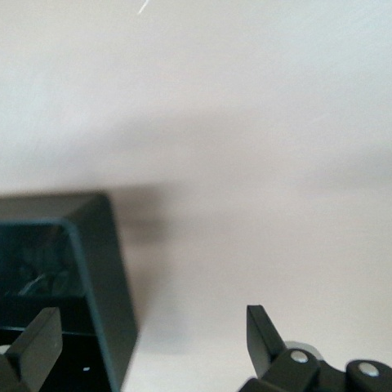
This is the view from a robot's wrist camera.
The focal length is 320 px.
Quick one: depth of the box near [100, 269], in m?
0.306 metres, roughly.
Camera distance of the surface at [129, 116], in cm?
It's about 33.5 centimetres away.
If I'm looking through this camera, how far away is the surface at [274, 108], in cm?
Depth: 31.1 centimetres.
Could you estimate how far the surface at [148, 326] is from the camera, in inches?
17.2 inches or so.
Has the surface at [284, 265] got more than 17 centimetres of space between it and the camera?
yes
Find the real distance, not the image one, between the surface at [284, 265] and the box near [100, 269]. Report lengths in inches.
8.1 inches or so.
